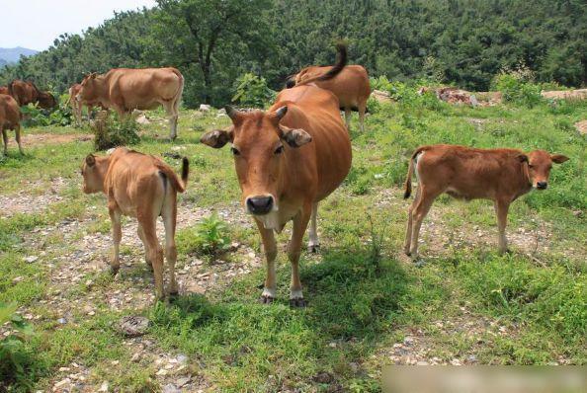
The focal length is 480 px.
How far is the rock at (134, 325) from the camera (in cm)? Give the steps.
Opposite edges: (119, 326), (149, 326)
Actual size ≈ 31.7 cm
Apparent size = 149 - 119 = 30 px
Distance = focal length · actual size / apparent size = 480 · 31.7 / 30 = 507.2 cm
